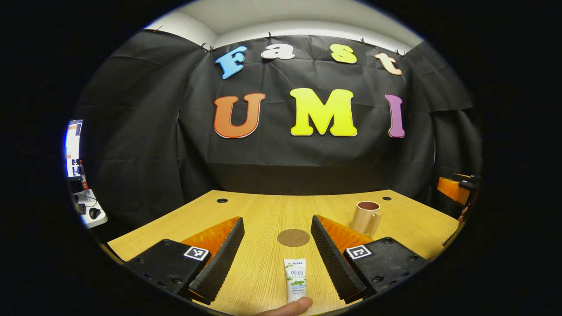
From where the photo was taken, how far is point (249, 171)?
2.226 feet

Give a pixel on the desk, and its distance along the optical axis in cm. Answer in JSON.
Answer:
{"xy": [263, 210], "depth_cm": 50.9}

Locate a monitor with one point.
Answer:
(73, 149)

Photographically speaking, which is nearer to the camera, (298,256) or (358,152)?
(298,256)

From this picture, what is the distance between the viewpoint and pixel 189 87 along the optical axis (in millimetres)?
590

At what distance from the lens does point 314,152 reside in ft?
2.176

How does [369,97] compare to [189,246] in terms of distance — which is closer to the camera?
[189,246]

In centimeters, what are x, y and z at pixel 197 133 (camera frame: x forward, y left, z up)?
(63.9, 43.2, 16.7)

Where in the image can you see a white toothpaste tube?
(296, 278)

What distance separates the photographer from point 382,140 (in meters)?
0.607

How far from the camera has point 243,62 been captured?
665 mm

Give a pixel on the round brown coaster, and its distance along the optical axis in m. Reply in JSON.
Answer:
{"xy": [293, 237], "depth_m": 0.331}

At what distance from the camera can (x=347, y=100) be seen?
2.059 feet

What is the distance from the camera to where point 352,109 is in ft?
2.063

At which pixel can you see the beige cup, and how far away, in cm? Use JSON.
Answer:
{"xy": [366, 217], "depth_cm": 29.2}

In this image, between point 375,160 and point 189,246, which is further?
point 375,160

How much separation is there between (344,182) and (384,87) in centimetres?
73.2

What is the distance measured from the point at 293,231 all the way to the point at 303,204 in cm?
22.2

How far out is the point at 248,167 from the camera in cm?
67.3

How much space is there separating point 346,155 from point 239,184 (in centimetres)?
57.1

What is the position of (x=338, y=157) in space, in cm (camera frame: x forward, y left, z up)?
(65.3, -29.5, 1.9)

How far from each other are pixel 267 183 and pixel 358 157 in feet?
1.624
